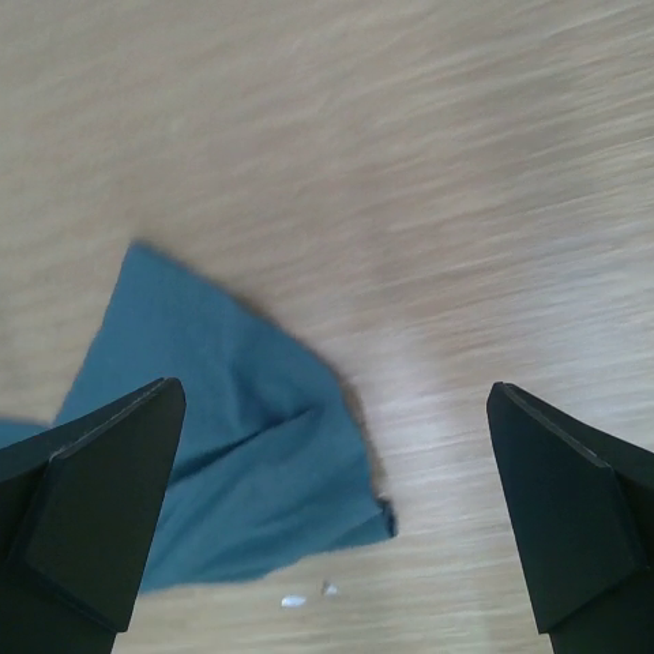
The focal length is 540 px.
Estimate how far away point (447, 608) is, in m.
0.356
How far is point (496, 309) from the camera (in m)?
0.333
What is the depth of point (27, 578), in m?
0.077
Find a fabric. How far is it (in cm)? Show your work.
Location: (271, 487)
Edge pixels: (125, 260), (280, 567)
Size in pixels = √((280 − 125)² + (567 − 260)²) = 344 px
Physical size ≈ 23.7 cm
Depth = focal length × physical size / size in pixels = 540 × 23.7 / 344 = 37.2 cm
